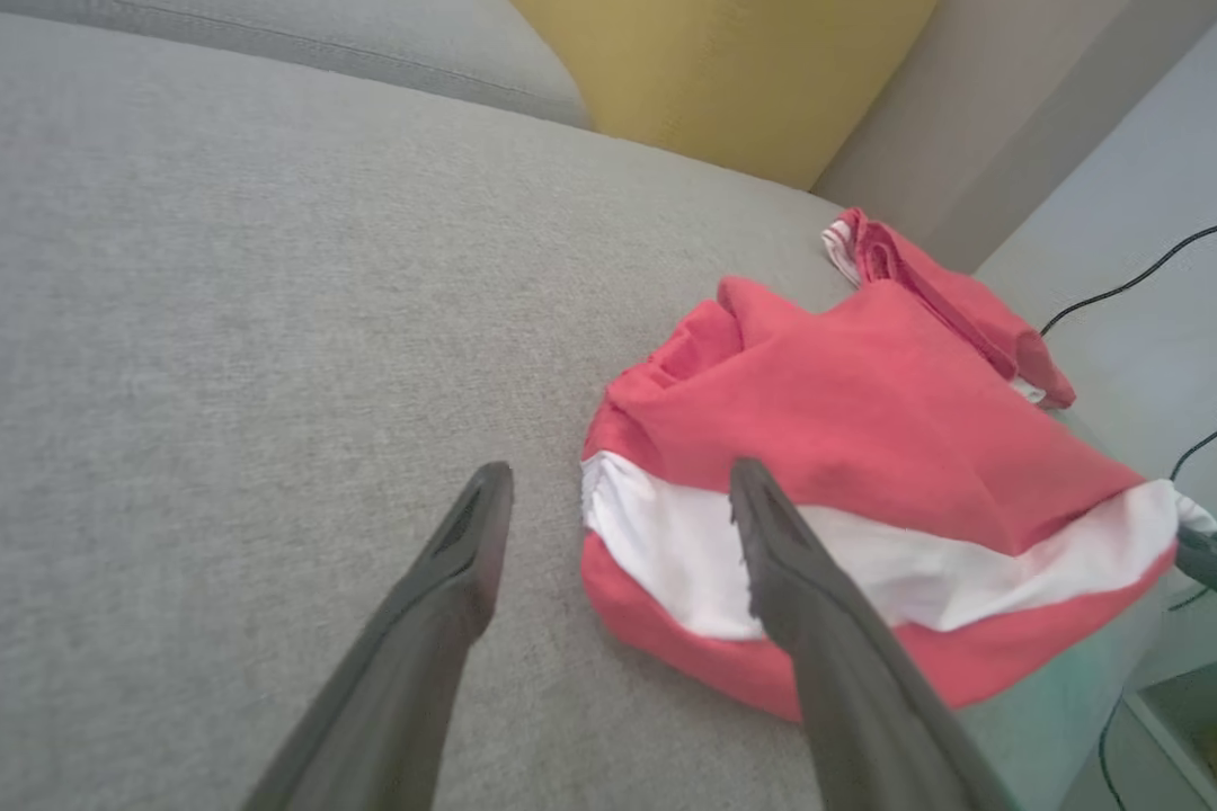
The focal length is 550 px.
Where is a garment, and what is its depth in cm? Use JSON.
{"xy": [991, 527], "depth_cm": 16.1}
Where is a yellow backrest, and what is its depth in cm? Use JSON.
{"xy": [735, 82], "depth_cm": 56.0}
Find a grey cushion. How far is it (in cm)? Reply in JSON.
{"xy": [460, 48], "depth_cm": 48.6}
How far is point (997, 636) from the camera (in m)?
0.170
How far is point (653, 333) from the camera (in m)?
0.236
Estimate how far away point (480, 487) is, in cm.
9.6
